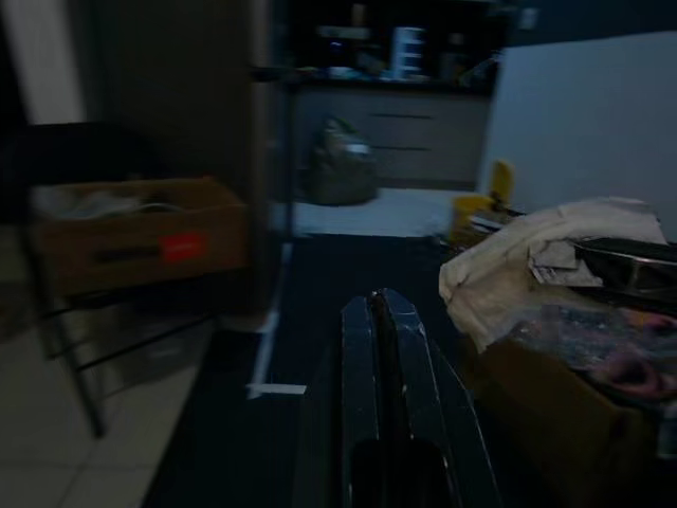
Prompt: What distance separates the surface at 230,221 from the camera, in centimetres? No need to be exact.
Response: 103

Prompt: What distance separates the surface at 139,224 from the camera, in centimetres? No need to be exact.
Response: 93

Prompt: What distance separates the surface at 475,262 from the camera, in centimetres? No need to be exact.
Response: 20

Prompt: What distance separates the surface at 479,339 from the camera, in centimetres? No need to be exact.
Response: 20

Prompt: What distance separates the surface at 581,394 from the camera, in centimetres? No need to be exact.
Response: 89

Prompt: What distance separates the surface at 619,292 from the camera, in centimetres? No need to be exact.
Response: 16

